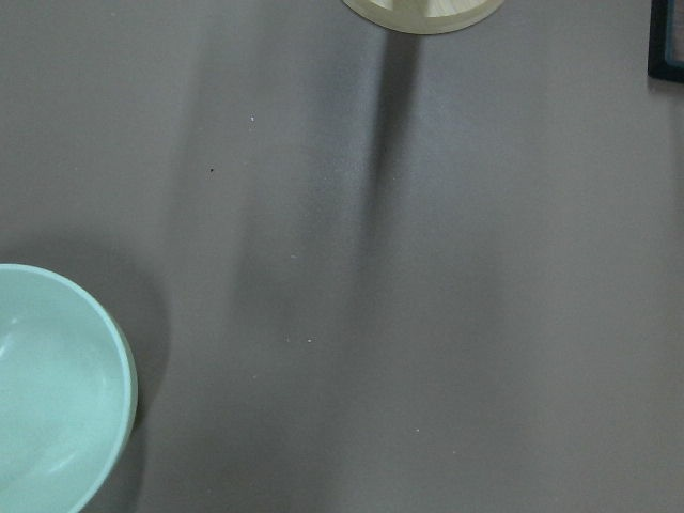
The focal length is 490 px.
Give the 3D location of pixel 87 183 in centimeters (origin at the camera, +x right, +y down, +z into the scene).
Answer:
(-16.4, -4.6, 31.6)

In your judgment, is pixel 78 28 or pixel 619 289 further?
pixel 78 28

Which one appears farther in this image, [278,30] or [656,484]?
[278,30]

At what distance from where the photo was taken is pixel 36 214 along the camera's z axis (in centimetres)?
31.1

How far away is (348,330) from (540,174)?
163 millimetres

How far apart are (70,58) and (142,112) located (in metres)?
0.065

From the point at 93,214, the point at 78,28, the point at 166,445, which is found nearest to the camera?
the point at 166,445

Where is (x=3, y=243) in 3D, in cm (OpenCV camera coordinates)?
(-21.2, -0.7, 30.7)

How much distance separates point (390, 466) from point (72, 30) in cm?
35.3

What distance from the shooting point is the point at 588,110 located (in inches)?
13.26

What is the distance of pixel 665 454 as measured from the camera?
296 mm

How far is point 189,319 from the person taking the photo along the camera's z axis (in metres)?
0.302

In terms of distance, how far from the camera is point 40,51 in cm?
33.2

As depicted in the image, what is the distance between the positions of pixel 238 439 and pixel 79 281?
5.41 inches

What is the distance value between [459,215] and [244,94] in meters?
0.164

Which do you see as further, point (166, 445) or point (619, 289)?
point (619, 289)

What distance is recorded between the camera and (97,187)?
0.315m

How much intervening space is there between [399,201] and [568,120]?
0.130 meters

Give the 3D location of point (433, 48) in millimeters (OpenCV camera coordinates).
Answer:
(62, -143, 342)

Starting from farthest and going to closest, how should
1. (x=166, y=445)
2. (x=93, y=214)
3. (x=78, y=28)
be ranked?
(x=78, y=28)
(x=93, y=214)
(x=166, y=445)

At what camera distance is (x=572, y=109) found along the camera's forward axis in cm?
33.7

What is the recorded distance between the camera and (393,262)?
313 mm

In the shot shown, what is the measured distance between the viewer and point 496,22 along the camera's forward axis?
0.348m
